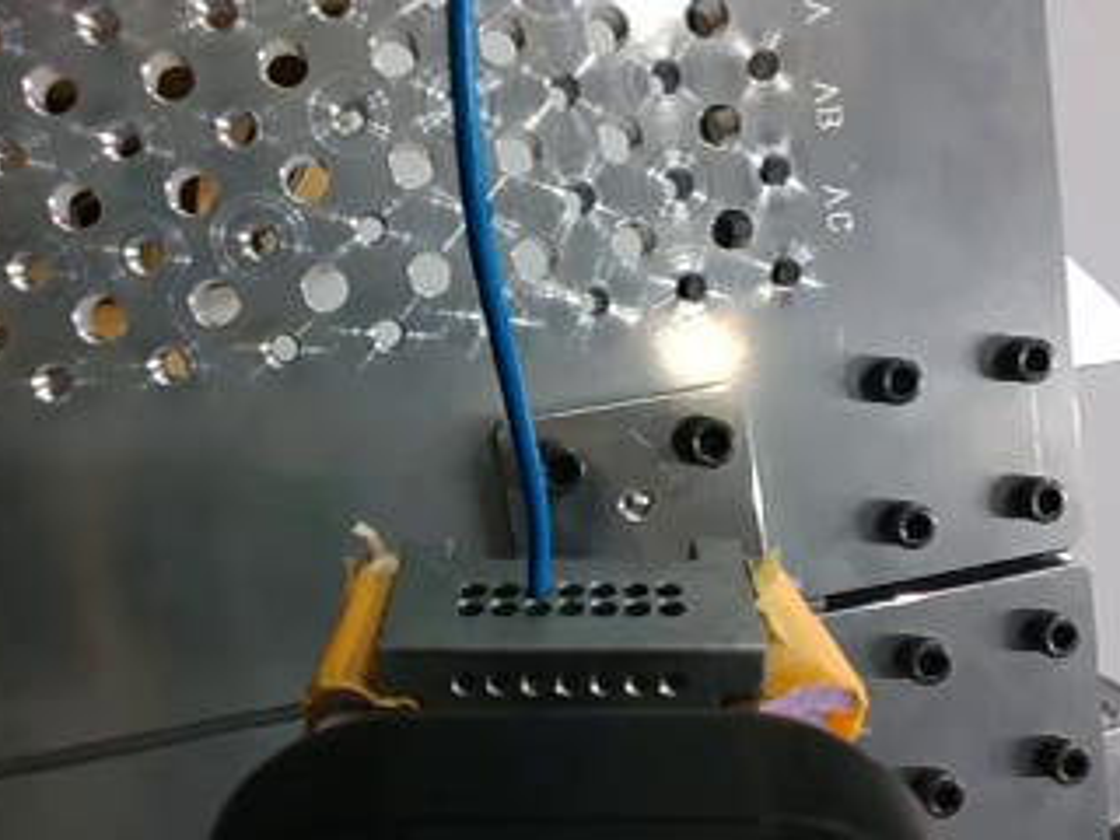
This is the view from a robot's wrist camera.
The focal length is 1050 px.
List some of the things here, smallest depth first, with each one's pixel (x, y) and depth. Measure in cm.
1. black hex socket bolt: [565, 470], 20.3 cm
2. black hex socket bolt: [705, 442], 20.7 cm
3. black hex socket bolt: [887, 379], 21.4 cm
4. black hex socket bolt: [901, 523], 21.8 cm
5. black hex socket bolt: [1016, 358], 21.8 cm
6. black hex socket bolt: [1030, 498], 22.2 cm
7. black hex socket bolt: [922, 659], 22.7 cm
8. black hex socket bolt: [1051, 635], 23.0 cm
9. black hex socket bolt: [1058, 757], 23.0 cm
10. black hex socket bolt: [939, 792], 23.1 cm

